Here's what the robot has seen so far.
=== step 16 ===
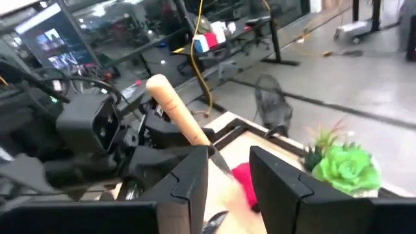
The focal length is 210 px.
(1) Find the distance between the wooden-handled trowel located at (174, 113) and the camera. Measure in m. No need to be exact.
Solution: 0.2 m.
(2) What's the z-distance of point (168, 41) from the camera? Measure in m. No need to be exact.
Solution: 4.1 m.
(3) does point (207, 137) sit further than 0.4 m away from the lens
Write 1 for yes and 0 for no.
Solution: 0
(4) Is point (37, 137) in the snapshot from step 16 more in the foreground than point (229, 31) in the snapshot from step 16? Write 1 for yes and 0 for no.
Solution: 1
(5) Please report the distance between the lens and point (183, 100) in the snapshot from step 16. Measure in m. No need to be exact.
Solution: 3.5 m.
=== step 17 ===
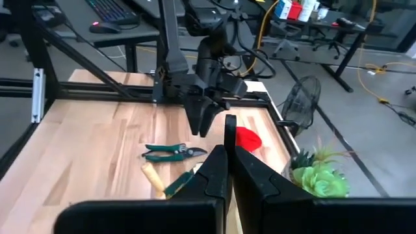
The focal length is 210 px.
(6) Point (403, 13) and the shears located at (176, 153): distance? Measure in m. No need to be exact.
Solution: 5.5 m.
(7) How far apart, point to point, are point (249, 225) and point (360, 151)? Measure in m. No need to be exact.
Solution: 2.5 m.
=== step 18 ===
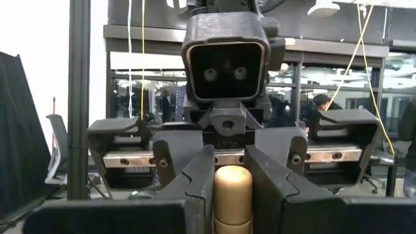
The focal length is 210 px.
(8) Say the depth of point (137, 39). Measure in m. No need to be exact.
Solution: 2.8 m.
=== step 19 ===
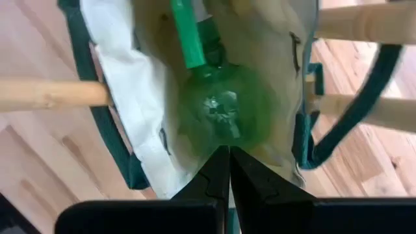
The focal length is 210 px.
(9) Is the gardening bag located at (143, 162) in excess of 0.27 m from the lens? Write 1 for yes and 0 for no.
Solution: 0
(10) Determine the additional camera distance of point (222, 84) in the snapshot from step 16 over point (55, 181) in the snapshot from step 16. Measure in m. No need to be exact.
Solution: 3.4 m.
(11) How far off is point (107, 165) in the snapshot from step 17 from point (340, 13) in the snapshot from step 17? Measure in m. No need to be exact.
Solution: 3.0 m.
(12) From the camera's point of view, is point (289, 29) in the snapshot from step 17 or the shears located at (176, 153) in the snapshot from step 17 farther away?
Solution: Point (289, 29) in the snapshot from step 17.
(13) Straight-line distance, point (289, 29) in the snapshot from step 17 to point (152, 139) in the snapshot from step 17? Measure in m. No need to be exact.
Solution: 3.4 m.
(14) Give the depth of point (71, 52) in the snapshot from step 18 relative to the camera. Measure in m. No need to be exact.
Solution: 0.4 m.
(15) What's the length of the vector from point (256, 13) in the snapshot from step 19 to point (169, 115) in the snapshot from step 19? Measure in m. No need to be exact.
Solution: 0.1 m.
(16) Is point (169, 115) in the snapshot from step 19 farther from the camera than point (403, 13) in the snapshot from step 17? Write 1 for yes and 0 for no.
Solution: 0
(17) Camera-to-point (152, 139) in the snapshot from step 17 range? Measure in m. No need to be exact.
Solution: 0.6 m.
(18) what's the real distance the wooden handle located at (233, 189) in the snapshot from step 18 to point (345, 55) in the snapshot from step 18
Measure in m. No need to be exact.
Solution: 3.7 m.
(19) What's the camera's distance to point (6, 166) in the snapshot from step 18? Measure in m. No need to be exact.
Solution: 2.1 m.
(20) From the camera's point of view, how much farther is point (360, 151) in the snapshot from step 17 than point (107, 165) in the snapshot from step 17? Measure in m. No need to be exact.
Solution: 1.5 m.
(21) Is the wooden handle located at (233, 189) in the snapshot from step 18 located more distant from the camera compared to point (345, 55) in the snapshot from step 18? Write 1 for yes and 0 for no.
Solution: 0
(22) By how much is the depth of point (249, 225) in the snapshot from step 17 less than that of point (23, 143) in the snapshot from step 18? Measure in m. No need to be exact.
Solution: 2.2 m.
